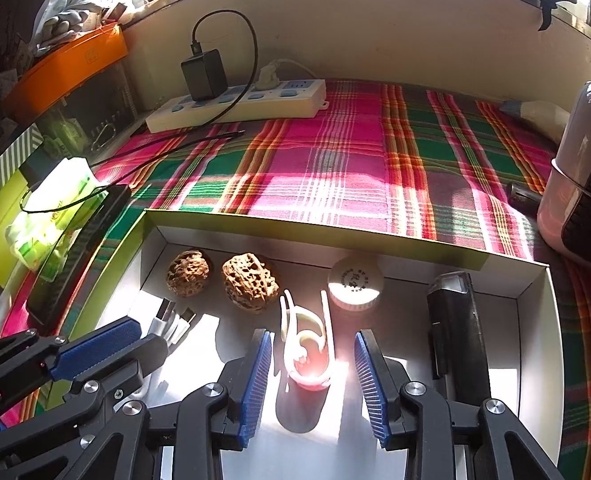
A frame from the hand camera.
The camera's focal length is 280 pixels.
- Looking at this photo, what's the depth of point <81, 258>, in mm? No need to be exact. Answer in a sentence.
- Its depth is about 188 mm.
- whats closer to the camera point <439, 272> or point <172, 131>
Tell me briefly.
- Closer: point <439, 272>
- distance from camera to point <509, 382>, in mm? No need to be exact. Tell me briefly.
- 92 mm.
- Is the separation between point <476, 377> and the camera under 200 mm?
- yes
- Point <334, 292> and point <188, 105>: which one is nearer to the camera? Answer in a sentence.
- Point <334, 292> is in front.
